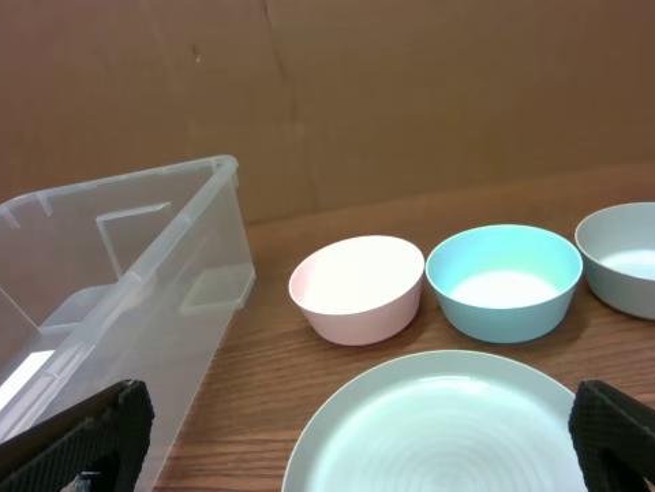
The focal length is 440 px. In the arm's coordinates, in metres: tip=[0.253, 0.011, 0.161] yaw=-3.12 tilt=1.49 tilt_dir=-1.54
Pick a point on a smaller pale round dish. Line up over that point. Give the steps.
Smaller pale round dish: at (356, 280)
Where the gripper would land: below the picture
Offset right in the picture: about -0.034 m
Offset up in the picture: about 0.300 m
Picture right, in the arm's axes = (cos(yaw), sin(yaw)) = (cos(-3.12), sin(-3.12)) = (-1.000, -0.022)
Picture up, in the arm's axes = (-sin(yaw), cos(yaw)) = (0.022, -1.000)
Move = offset right * picture right + offset up * picture up = -0.034 * (-1.000, -0.022) + 0.300 * (0.022, -1.000) = (0.041, -0.299) m
Goal = tip + move = (0.253, 0.011) + (0.041, -0.299) = (0.294, -0.288) m
Length of the move = sqrt(0.041^2 + (-0.299)^2) = 0.302 m
Lined up before the move (within 0.02 m)? 0.302 >= 0.02, so no
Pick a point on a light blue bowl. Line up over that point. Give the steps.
Light blue bowl: at (505, 268)
Where the gripper would land: below the picture
Offset right in the picture: about 0.106 m
Offset up in the picture: about 0.277 m
Picture right, in the arm's axes = (cos(yaw), sin(yaw)) = (cos(-3.12), sin(-3.12)) = (-1.000, -0.022)
Picture up, in the arm's axes = (-sin(yaw), cos(yaw)) = (0.022, -1.000)
Move = offset right * picture right + offset up * picture up = 0.106 * (-1.000, -0.022) + 0.277 * (0.022, -1.000) = (-0.100, -0.279) m
Goal = tip + move = (0.253, 0.011) + (-0.100, -0.279) = (0.153, -0.268) m
Length of the move = sqrt((-0.100)^2 + (-0.279)^2) = 0.296 m
Lined up before the move (within 0.02 m)? 0.296 >= 0.02, so no
